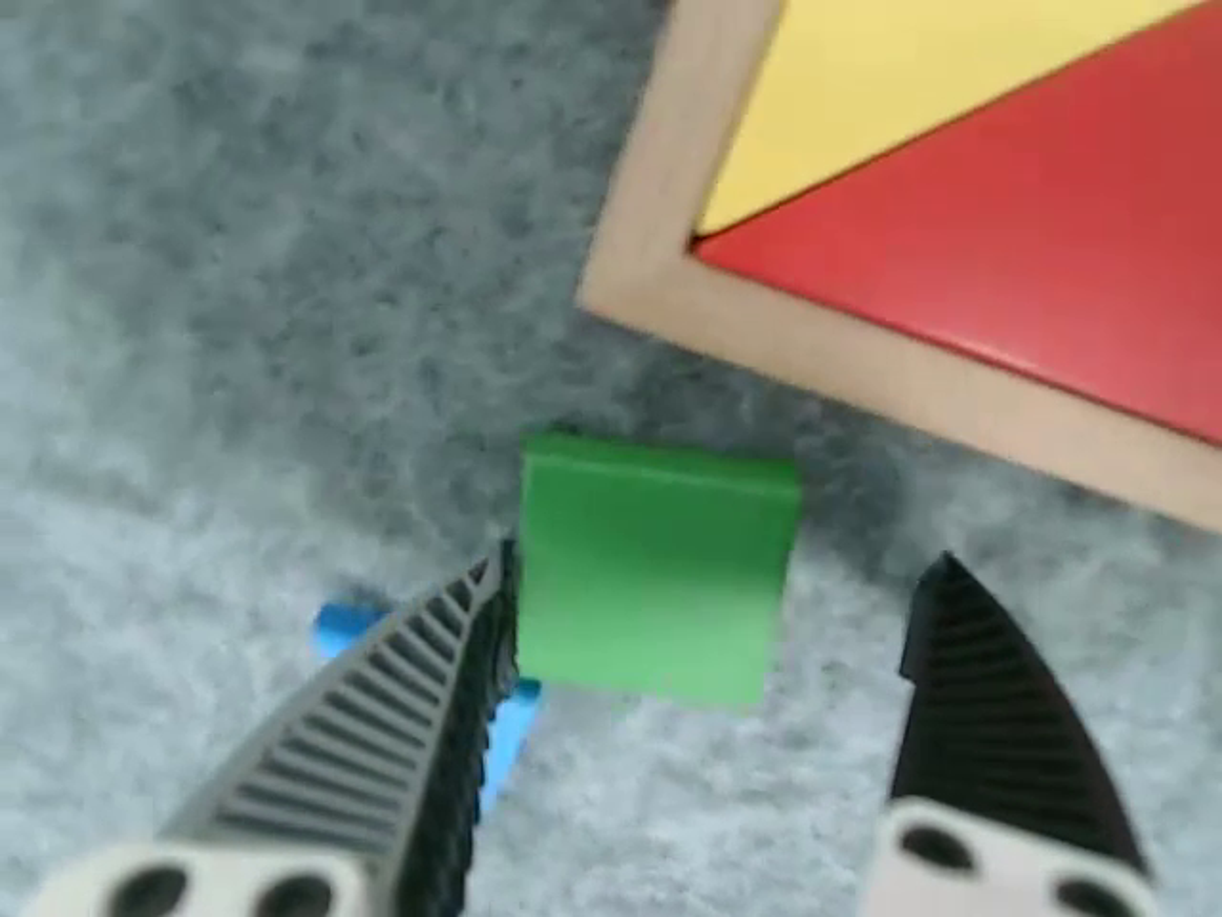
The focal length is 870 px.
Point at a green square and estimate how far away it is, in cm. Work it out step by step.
Location: (661, 570)
Edges: (520, 556), (783, 587)
Size in pixels = √((783 − 520)² + (587 − 556)²) = 265 px
True size ≈ 3.4 cm
Depth = focal length × true size ÷ size in pixels = 870 × 3.4 ÷ 265 = 11.2 cm
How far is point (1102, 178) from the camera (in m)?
0.090
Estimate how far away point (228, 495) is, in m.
0.121
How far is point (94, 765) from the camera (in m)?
0.143
